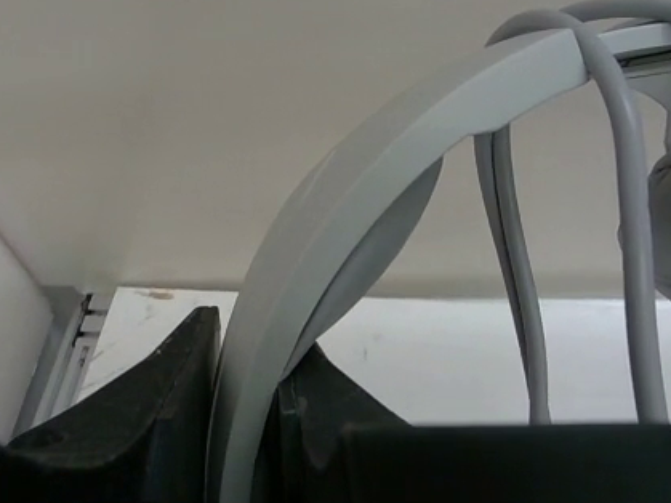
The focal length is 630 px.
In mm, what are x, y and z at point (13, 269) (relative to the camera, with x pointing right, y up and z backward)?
(-367, -21, -682)

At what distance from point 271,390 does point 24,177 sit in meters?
0.56

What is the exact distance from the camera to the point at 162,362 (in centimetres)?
10.3

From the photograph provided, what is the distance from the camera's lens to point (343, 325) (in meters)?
0.64

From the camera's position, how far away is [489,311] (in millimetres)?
636

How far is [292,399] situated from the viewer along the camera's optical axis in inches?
3.53

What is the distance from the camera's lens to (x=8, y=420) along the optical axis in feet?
2.18

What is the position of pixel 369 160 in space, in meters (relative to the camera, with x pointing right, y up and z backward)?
(0.005, 0.014, -0.097)

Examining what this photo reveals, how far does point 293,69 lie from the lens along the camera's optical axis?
1.483ft

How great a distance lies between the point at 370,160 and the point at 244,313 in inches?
1.30

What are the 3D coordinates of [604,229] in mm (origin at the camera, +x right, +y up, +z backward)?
(233, 19, -565)

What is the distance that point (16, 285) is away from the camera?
0.69 metres

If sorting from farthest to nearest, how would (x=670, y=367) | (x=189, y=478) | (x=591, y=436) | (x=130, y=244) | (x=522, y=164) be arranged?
(x=130, y=244), (x=670, y=367), (x=522, y=164), (x=189, y=478), (x=591, y=436)

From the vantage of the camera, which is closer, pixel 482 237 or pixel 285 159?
pixel 285 159

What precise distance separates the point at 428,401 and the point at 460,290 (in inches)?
4.87

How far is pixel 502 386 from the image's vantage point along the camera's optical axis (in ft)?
1.93

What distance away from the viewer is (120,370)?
63.7 cm

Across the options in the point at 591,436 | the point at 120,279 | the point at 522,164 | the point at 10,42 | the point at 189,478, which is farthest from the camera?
the point at 120,279

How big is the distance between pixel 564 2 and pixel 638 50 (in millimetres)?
309

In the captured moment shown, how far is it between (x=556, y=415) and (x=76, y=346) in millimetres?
504

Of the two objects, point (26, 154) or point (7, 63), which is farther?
point (26, 154)

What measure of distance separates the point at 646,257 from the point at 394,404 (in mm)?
496

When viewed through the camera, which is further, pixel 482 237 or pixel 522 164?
pixel 482 237
